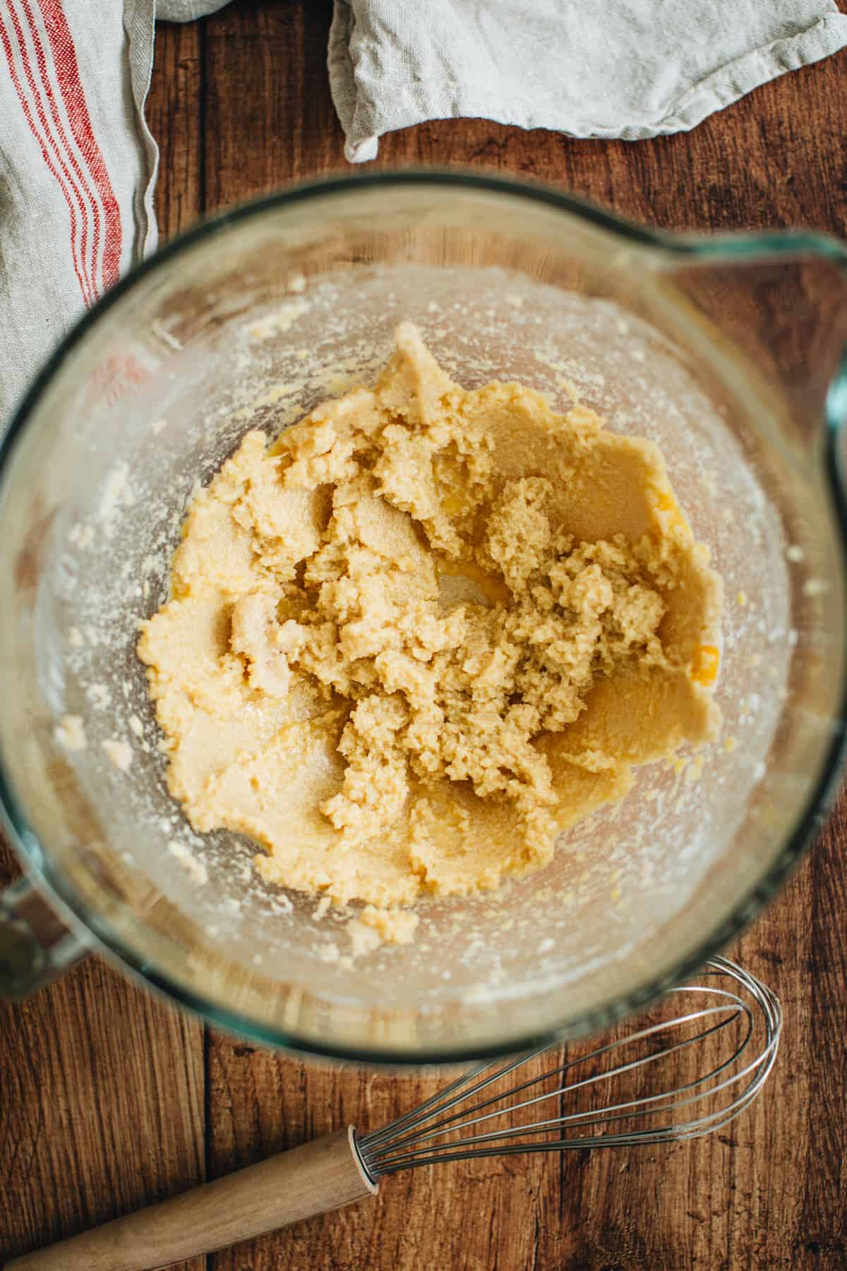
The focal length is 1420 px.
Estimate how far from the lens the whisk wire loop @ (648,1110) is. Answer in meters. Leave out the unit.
0.455
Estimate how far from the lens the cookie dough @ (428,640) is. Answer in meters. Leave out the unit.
0.420
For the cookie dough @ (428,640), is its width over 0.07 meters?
Yes.
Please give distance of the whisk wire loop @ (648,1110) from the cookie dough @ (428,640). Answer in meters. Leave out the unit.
0.170
